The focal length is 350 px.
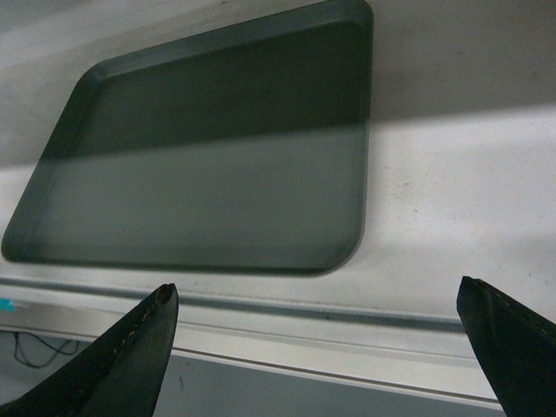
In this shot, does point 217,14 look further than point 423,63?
Yes

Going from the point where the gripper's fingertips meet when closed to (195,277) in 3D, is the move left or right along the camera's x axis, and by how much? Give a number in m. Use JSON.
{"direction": "left", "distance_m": 0.072}

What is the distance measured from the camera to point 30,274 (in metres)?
0.320

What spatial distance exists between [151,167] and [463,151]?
0.254m

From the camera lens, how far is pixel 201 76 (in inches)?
13.92

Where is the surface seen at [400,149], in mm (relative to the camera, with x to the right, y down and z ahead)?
(78, -44, 232)

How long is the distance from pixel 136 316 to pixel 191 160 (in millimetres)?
235

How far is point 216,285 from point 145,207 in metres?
0.107

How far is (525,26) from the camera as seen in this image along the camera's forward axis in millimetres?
241

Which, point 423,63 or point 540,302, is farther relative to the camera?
point 423,63

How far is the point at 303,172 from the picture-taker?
25.0cm

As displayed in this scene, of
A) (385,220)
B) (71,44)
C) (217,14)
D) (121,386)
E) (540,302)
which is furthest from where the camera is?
(71,44)

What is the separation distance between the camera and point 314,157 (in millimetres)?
252

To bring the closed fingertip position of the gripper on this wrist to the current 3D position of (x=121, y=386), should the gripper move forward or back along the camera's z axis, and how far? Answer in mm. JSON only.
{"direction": "back", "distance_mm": 30}

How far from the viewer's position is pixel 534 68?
0.742 ft

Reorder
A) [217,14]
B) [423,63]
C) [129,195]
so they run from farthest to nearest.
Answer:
[217,14], [129,195], [423,63]

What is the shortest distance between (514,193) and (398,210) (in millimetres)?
64

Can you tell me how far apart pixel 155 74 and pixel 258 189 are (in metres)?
0.227

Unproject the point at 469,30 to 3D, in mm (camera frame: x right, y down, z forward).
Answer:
(136, -136, 256)

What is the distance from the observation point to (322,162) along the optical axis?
0.247 metres

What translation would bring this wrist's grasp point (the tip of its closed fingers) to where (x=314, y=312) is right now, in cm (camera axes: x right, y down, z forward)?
(0.9, 3.6, 10.9)

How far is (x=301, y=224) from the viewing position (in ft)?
0.759

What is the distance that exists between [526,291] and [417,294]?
0.052 m

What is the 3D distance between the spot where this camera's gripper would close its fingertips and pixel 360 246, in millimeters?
119

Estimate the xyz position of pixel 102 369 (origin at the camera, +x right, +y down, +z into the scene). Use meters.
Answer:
(-0.035, 0.030, 0.067)

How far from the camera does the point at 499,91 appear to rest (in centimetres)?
22.7

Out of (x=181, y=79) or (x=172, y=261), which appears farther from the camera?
(x=181, y=79)
